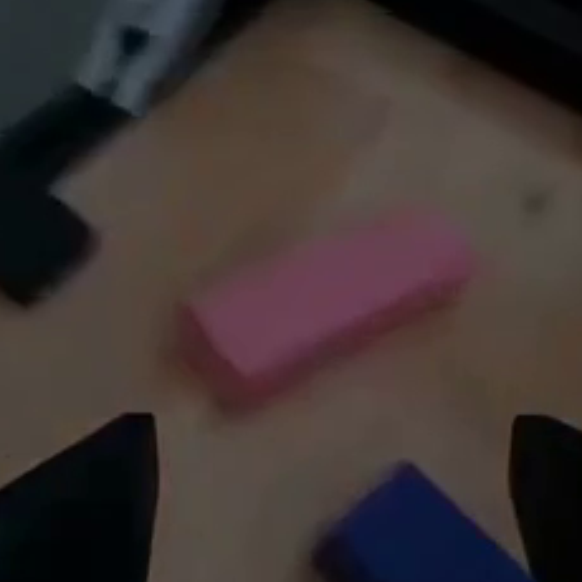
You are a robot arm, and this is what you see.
width of the pink block at pixel (307, 304)?
=> 2.7 centimeters
Let me know the depth of the pink block at pixel (307, 304).
=> 18.5 centimeters
At what distance from the camera does the blue block at pixel (431, 580) appear?
=> 15.0 centimeters
